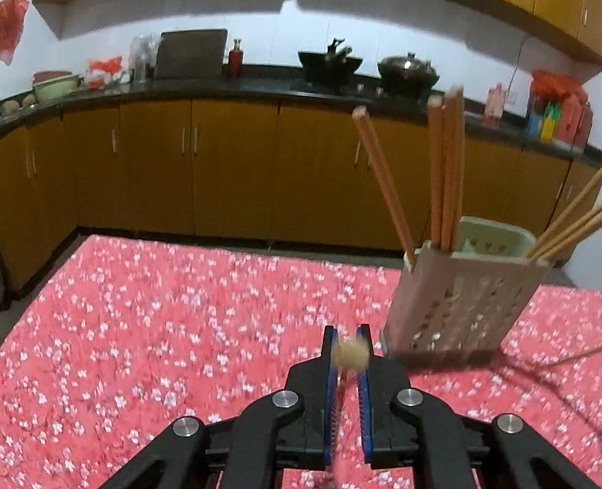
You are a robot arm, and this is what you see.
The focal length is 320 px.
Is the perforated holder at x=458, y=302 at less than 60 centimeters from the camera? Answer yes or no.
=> yes
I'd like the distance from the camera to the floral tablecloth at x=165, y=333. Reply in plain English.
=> That's 30.6 centimeters.
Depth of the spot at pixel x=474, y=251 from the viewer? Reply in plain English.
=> Depth: 28.2 centimeters.
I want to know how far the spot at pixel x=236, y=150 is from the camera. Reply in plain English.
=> The depth is 131.5 centimeters.
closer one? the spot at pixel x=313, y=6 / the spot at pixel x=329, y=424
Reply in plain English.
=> Closer: the spot at pixel x=329, y=424
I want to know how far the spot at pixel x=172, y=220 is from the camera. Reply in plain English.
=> Maybe 149.1 centimeters.
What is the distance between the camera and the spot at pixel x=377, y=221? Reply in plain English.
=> I'd say 148.6 centimeters.
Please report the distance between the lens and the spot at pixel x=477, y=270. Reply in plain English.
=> Around 22.4 centimeters.
